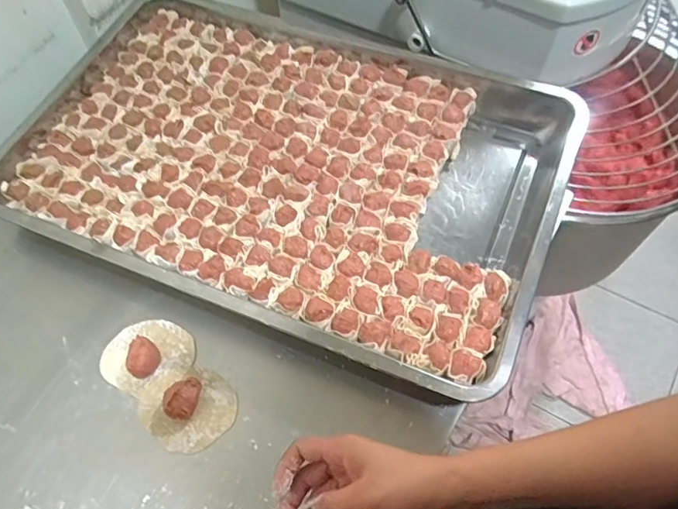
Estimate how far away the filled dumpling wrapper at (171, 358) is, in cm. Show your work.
Endpoints: (102, 378), (187, 331)
Physical size ≈ 9.5 cm
Size in the image = √((187 - 102)² + (378 - 331)²) = 97 px
Focal length ≈ 520 px
Distance from the camera = focal length · physical size / size in the image = 520 · 9.5 / 97 = 50.9 cm
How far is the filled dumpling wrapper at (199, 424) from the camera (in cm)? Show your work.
Endpoints: (137, 408), (238, 408)
Physical size ≈ 9.4 cm
Size in the image = 238 - 137 = 101 px
Distance from the camera = focal length · physical size / size in the image = 520 · 9.4 / 101 = 48.4 cm
